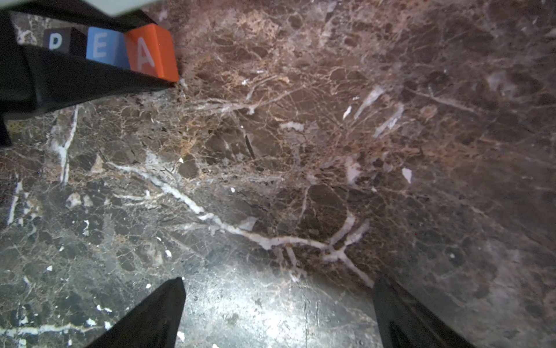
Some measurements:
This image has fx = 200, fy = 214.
The along-axis distance from the fingertips to the block at (149, 45) works out to 9.0 cm.
Using the gripper's own axes, the move from the fingertips to the cube at (66, 40) is 16.8 cm left, 11.1 cm up and 12.1 cm forward.
In this image, the block at (149, 45) sits on the gripper's left.
